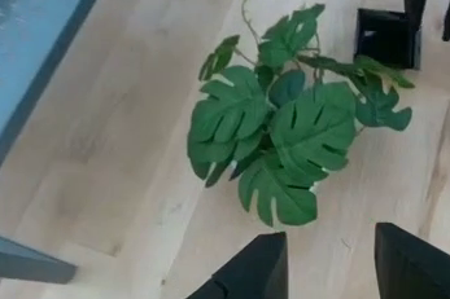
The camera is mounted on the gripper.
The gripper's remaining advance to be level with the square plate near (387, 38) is 32.8 centimetres.
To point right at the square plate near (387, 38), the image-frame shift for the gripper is up.
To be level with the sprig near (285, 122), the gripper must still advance 14.1 centimetres.
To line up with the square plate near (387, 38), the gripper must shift right.
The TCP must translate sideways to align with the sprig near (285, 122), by 1.2 centimetres left.
